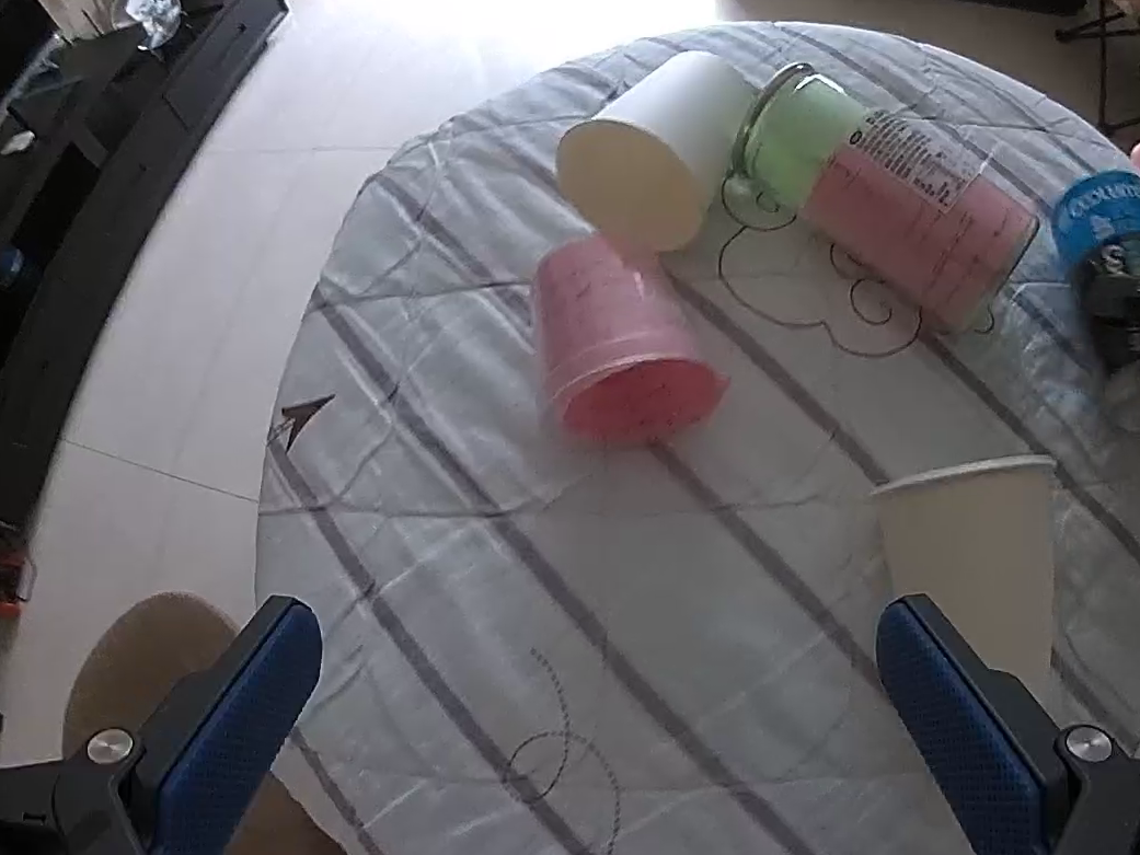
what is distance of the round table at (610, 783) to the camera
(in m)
0.225 meters.
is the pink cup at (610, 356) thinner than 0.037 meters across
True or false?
False.
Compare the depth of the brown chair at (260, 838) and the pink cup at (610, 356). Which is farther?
The brown chair.
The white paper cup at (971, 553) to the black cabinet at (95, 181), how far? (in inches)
63.7 inches.
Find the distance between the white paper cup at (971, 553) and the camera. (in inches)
7.5 inches.
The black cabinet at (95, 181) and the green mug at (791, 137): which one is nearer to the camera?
The green mug.
